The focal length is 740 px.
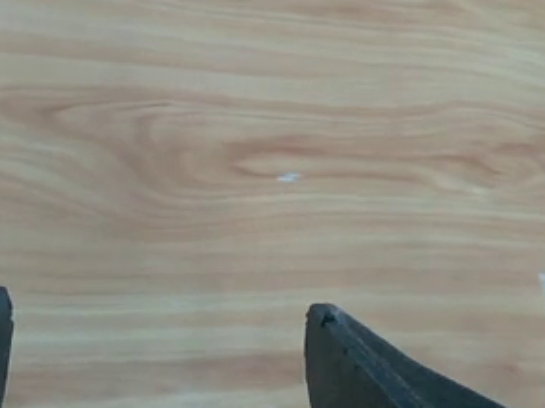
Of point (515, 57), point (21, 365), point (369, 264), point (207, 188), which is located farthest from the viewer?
point (515, 57)

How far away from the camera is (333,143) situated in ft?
1.186

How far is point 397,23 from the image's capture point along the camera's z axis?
40.1cm

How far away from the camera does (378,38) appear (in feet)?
1.285

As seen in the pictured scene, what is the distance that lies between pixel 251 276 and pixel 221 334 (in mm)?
30

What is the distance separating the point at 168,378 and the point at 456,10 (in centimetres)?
25.8

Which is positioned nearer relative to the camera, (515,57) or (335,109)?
(335,109)

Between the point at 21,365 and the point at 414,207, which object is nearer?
the point at 21,365

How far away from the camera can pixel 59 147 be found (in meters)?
0.298

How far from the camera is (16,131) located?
29.0cm

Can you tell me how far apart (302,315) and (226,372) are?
4.5 cm

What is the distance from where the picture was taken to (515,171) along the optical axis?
1.347 ft

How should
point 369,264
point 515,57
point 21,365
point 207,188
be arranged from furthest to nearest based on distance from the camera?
point 515,57 > point 369,264 > point 207,188 > point 21,365

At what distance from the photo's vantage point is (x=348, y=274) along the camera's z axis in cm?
34.6

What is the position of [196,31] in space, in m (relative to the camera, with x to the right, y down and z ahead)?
(-0.035, -0.080, 0.343)

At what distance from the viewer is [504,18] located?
0.438m

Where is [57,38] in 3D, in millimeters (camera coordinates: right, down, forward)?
(-92, -71, 310)

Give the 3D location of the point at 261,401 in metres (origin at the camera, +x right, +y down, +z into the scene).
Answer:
(-0.005, 0.082, 0.310)

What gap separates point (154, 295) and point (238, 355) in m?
0.044

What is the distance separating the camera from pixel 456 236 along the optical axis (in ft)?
1.250

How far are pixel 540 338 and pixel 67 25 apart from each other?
0.895 feet

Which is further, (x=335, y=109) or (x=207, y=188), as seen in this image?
(x=335, y=109)

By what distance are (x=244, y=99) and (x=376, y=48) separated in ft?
0.278
